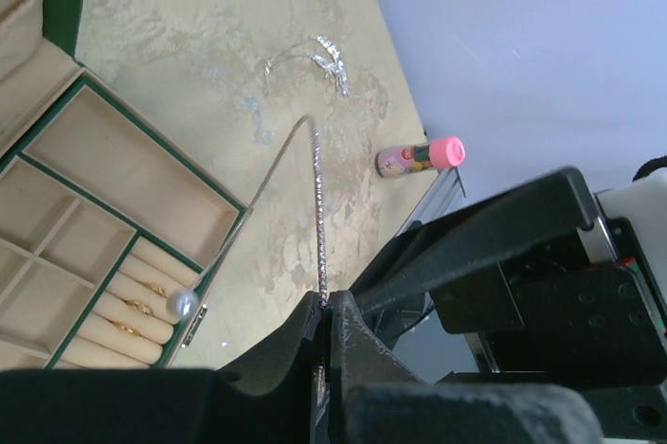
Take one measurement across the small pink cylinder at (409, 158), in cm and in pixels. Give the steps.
Physical size ≈ 13.4 cm
Edge pixels: (375, 165), (464, 149)
Size in the image = √((464 − 375)² + (165 − 149)²) = 90 px
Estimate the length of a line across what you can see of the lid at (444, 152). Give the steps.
Physical size ≈ 5.0 cm
Edge pixels: (429, 155), (464, 149)
Size in the image = √((464 − 429)² + (155 − 149)²) = 36 px
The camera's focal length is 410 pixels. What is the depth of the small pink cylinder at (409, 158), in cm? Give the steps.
Depth = focal length × physical size ÷ size in the image = 410 × 13.4 ÷ 90 = 61.0 cm
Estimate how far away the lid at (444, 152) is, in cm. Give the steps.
Depth = focal length × physical size ÷ size in the image = 410 × 5.0 ÷ 36 = 56.9 cm
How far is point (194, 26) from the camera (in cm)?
40.1
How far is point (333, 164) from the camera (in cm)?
55.5
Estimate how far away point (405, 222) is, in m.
0.694
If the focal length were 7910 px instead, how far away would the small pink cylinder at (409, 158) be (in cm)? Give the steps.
Depth = focal length × physical size ÷ size in the image = 7910 × 13.4 ÷ 90 = 1177.7 cm
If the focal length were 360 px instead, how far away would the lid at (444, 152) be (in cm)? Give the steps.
Depth = focal length × physical size ÷ size in the image = 360 × 5.0 ÷ 36 = 50.0 cm
